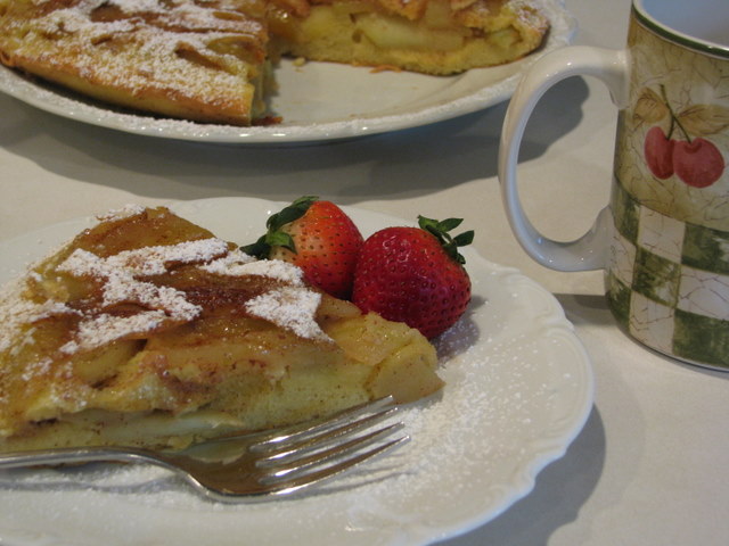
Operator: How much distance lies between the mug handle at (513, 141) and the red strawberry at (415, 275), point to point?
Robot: 0.06 meters.
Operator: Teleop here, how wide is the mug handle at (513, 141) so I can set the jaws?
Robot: 0.04 meters.
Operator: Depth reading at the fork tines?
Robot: 0.40 meters.
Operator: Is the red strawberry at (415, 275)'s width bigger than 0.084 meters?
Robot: No.
